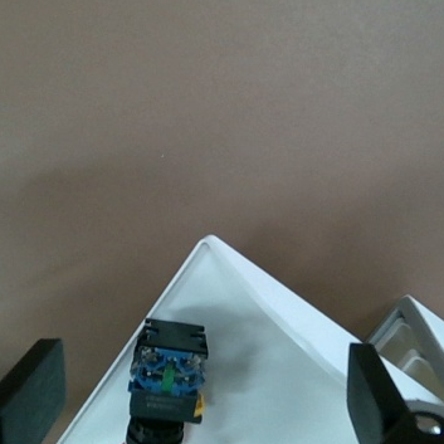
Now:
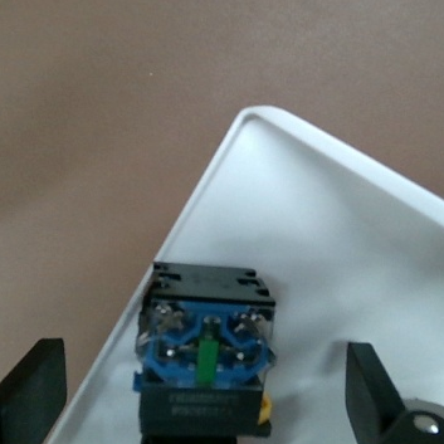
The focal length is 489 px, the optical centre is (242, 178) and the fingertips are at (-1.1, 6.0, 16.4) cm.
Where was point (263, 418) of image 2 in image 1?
[197, 413]
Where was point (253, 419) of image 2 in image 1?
[191, 414]
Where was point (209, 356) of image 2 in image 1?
[169, 377]
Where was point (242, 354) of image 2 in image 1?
[187, 377]
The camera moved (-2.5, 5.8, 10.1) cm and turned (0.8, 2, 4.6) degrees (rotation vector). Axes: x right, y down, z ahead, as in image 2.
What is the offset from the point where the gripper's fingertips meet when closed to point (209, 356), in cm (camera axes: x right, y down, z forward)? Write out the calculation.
In image 1: (169, 377)
Lens distortion: too large to triangulate
Depth by eye ≈ 17.0 cm
Right of the camera = (x - centre x) * depth / focal length = (209 - 242) * 17.0 / 489 = -1.1 cm
Down from the camera = (y - centre y) * depth / focal length = (356 - 178) * 17.0 / 489 = 6.2 cm
From the fingertips = (right, down, depth) - fingertips = (-1.1, 6.2, 17.0) - (-1.1, 6.0, 16.4) = (0.0, 0.2, 0.6) cm
Between the fingers? maybe
